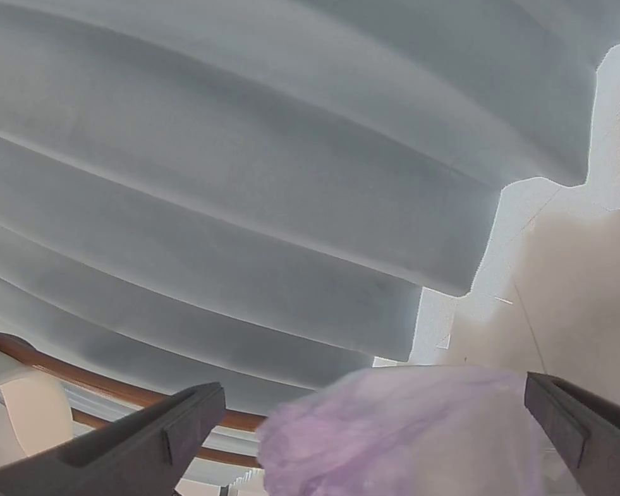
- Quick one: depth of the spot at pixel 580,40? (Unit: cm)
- 23.2 cm
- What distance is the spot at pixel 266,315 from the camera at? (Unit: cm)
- 50.5 cm
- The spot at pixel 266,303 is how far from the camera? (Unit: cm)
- 50.1 cm
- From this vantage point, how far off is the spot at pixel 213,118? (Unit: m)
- 0.338 m
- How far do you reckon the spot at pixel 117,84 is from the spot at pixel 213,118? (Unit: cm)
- 12.0 cm
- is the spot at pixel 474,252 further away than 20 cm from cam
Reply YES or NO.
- YES
